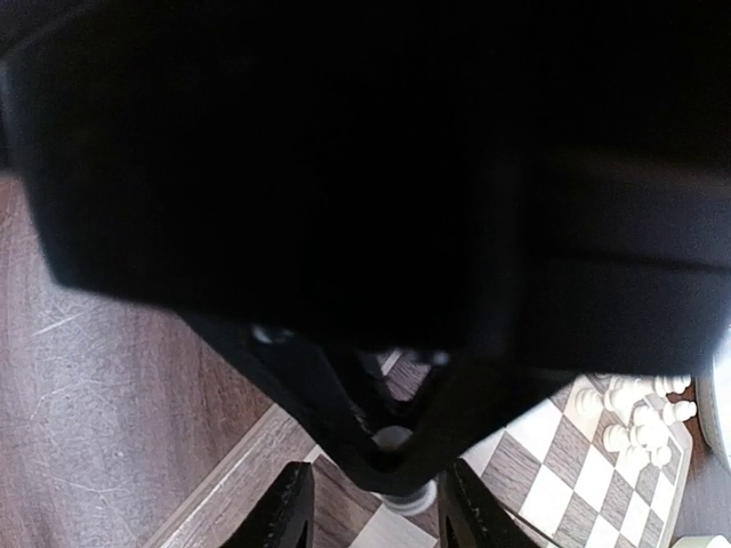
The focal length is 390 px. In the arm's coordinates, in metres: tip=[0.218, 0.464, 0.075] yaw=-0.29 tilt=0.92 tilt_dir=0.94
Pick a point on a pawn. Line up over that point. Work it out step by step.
Pawn: at (679, 411)
Spot straight below the gripper: (377, 478)
Error right in the image ≈ 0.200 m
Error up in the image ≈ 0.003 m
Image right, in the arm's axes = (cos(yaw), sin(yaw)) = (cos(-0.29), sin(-0.29)) = (0.958, -0.286)
Image up, in the arm's axes = (-sin(yaw), cos(yaw)) = (0.286, 0.958)
Move = error right × image right + error up × image up = 0.200 × (0.958, -0.286) + 0.003 × (0.286, 0.958) = (0.192, -0.054) m
New position = tip + move = (0.218, 0.464) + (0.192, -0.054) = (0.410, 0.410) m
Distance to move = √(0.192² + (-0.054)²) = 0.199 m
Lined up before the move (within 0.02 m)? 0.199 ≥ 0.02, so no
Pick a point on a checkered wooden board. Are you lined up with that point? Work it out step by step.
Checkered wooden board: at (546, 465)
Spot straight below the gripper: (377, 478)
Error right in the image ≈ 0.106 m
Error up in the image ≈ -0.009 m, after correcting for the viewing angle (in raw pixels, the point is above the landing spot)
Image right, in the arm's axes = (cos(yaw), sin(yaw)) = (cos(-0.29), sin(-0.29)) = (0.958, -0.286)
Image up, in the arm's axes = (-sin(yaw), cos(yaw)) = (0.286, 0.958)
Move = error right × image right + error up × image up = 0.106 × (0.958, -0.286) + (-0.009) × (0.286, 0.958) = (0.099, -0.039) m
New position = tip + move = (0.218, 0.464) + (0.099, -0.039) = (0.317, 0.425) m
Distance to move = √(0.099² + (-0.039)²) = 0.106 m
Lined up (within 0.02 m)? 0.106 ≥ 0.02, so no
